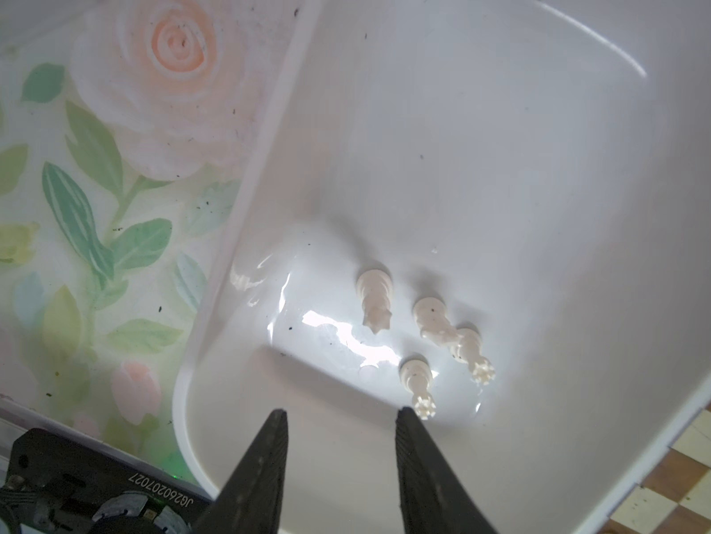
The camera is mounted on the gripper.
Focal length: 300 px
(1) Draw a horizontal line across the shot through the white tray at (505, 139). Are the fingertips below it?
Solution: yes
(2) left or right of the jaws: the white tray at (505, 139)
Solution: right
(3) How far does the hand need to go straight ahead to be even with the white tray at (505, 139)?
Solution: 3.5 inches
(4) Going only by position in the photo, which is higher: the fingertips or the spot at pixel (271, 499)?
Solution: the fingertips
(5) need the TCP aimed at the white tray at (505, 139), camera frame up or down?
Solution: up
